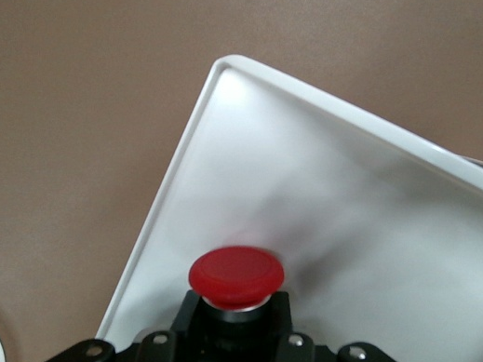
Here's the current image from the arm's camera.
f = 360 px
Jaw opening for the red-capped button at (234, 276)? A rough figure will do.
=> 4 cm
